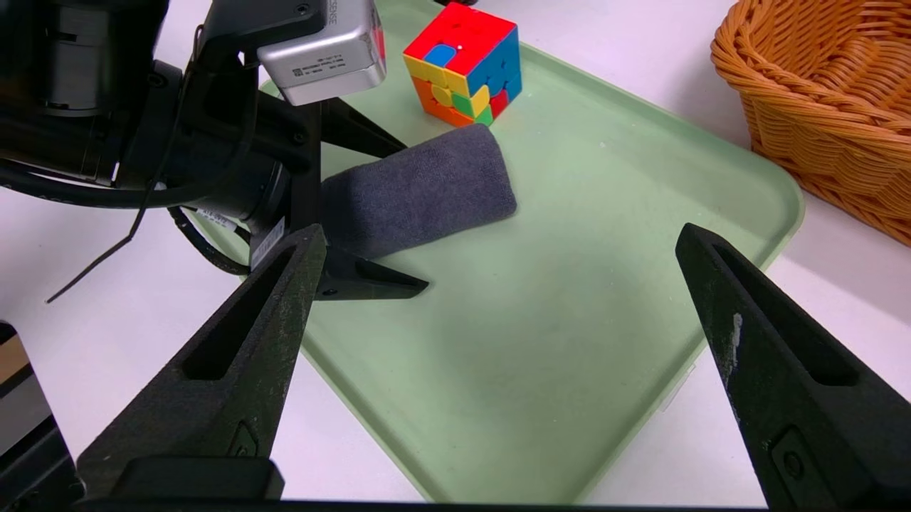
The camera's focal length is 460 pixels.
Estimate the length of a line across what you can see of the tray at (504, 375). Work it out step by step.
Actual size ≈ 27.1 cm
Opposite edges: (398, 464), (676, 118)
Apparent size = √((676 − 398)² + (464 − 118)²) = 444 px
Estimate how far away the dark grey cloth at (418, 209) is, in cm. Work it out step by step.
Actual size ≈ 5.8 cm
Opposite edges: (400, 151), (428, 242)
Apparent size = √((428 − 400)² + (242 − 151)²) = 95 px
Distance from the camera = focal length × actual size / apparent size = 460 × 5.8 / 95 = 28.1 cm
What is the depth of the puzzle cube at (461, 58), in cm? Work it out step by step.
Actual size ≈ 7.6 cm
Opposite edges: (427, 26), (508, 103)
Apparent size = √((508 − 427)² + (103 − 26)²) = 112 px
Distance from the camera = focal length × actual size / apparent size = 460 × 7.6 / 112 = 31.2 cm
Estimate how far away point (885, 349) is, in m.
0.225
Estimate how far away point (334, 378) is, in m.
0.268
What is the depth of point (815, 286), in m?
0.245
